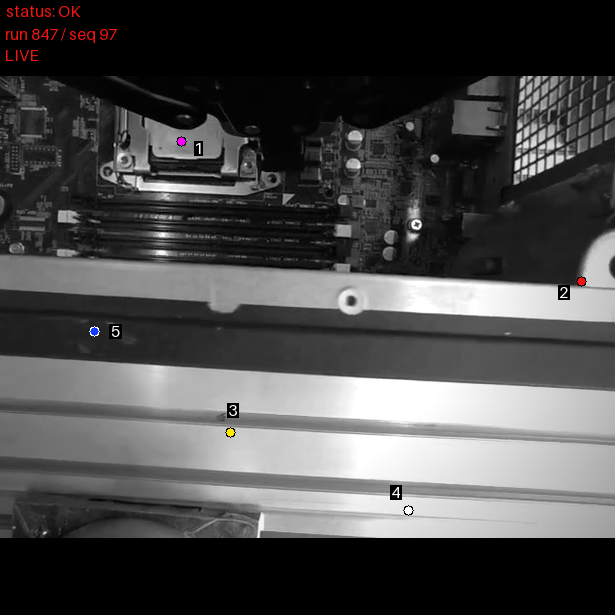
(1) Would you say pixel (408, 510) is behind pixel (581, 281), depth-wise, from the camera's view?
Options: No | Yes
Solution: Yes
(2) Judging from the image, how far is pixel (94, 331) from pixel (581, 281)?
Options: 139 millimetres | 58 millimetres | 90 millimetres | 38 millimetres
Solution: 90 millimetres
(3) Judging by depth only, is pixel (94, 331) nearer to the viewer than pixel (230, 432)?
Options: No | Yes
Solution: Yes
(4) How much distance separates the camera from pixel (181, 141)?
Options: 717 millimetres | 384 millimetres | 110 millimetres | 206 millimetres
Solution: 206 millimetres
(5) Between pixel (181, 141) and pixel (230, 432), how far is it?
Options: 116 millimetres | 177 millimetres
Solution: 177 millimetres
